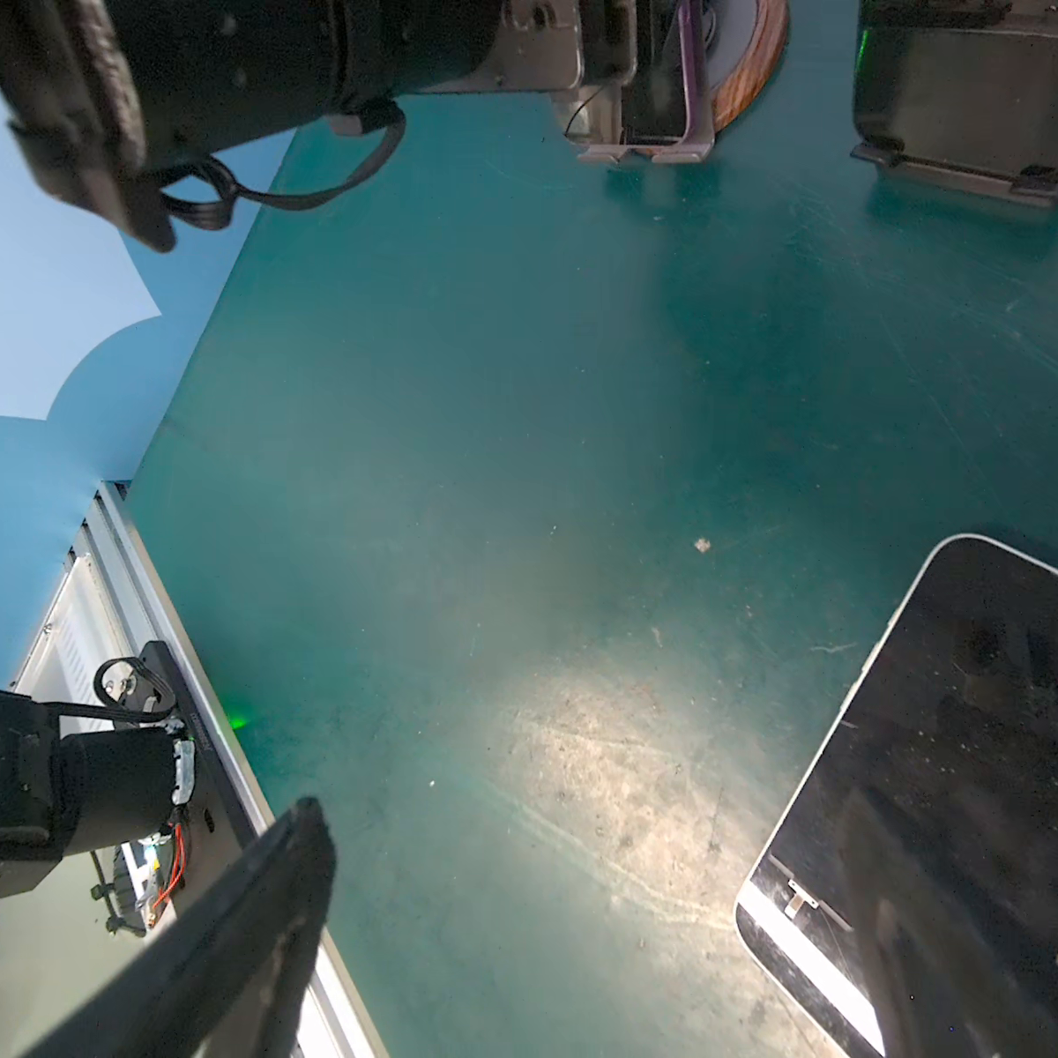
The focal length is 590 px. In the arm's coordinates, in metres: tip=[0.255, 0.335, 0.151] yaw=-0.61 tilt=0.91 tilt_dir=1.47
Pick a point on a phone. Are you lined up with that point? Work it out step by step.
Phone: at (1030, 711)
Where the gripper would land if lowered straight down: (775, 775)
Error right in the image ≈ 0.075 m
Error up in the image ≈ 0.021 m
Image right, in the arm's axes = (cos(yaw), sin(yaw)) = (cos(-0.61), sin(-0.61)) = (0.820, -0.573)
Image up, in the arm's axes = (-sin(yaw), cos(yaw)) = (0.573, 0.820)
Move = error right × image right + error up × image up = 0.075 × (0.820, -0.573) + 0.021 × (0.573, 0.820) = (0.074, -0.026) m
Target = tip + move = (0.255, 0.335) + (0.074, -0.026) = (0.329, 0.309) m
Length of the move = √(0.074² + (-0.026)²) = 0.078 m
Lined up (within 0.02 m)? 0.078 ≥ 0.02, so no
